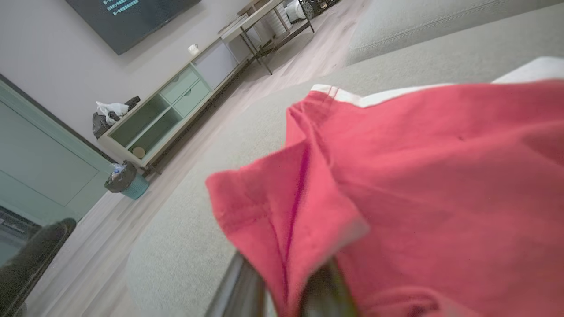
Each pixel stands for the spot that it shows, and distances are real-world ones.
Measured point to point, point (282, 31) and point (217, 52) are 1.2 m apart.
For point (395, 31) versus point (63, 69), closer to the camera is point (395, 31).
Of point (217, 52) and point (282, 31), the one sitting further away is point (282, 31).
